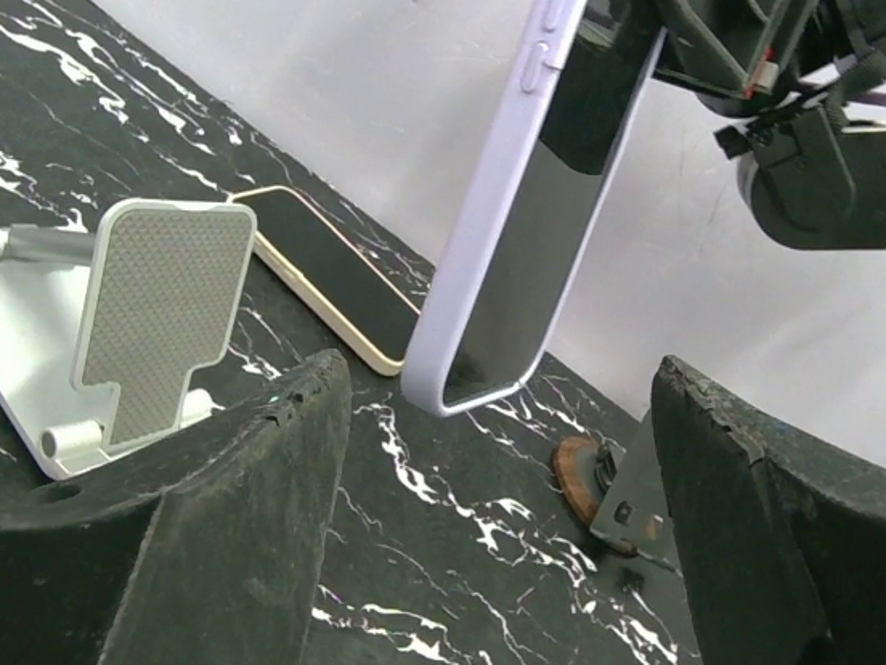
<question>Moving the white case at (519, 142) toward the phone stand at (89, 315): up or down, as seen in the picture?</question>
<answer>down</answer>
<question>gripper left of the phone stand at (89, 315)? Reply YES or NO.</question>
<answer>NO</answer>
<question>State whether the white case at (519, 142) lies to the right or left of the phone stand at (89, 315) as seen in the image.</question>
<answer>right</answer>
